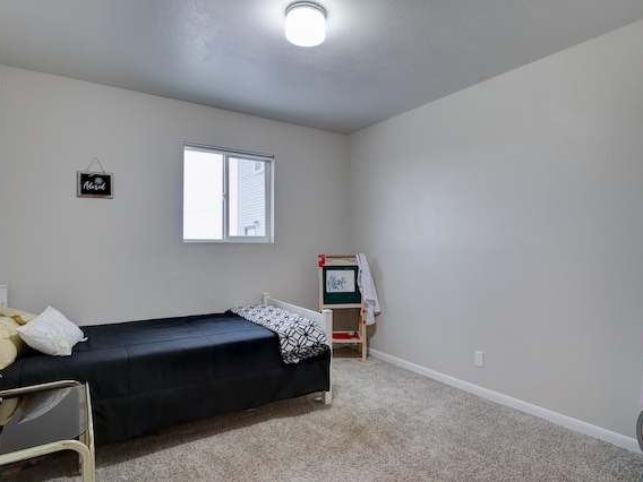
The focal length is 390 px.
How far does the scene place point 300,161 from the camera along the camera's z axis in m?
4.24

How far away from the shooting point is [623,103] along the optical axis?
226 cm

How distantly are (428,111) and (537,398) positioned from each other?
97.9 inches

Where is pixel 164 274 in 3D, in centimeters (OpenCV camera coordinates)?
(-136, 29, 344)

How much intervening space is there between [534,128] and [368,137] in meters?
1.87

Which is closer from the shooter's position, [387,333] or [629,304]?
[629,304]

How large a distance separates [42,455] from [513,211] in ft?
9.62

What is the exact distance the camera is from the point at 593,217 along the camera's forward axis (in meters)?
2.39

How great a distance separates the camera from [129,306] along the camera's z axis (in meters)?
3.28

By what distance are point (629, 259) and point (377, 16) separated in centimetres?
202

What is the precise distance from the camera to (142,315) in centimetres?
333

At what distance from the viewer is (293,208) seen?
4.18 m

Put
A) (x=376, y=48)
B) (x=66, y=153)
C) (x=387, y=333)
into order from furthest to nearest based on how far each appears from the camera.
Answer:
(x=387, y=333)
(x=66, y=153)
(x=376, y=48)

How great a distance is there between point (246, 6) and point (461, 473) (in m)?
2.71

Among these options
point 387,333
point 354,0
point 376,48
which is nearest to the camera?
point 354,0

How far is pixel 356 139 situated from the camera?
14.6 feet

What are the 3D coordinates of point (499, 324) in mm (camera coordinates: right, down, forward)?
(1355, 631, 2930)

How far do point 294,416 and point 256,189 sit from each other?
88.5 inches

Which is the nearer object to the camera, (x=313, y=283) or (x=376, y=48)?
(x=376, y=48)

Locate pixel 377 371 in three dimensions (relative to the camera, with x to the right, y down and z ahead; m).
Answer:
(0.53, 1.22, 3.64)

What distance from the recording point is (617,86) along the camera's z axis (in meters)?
2.29

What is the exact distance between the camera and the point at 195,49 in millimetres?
2566
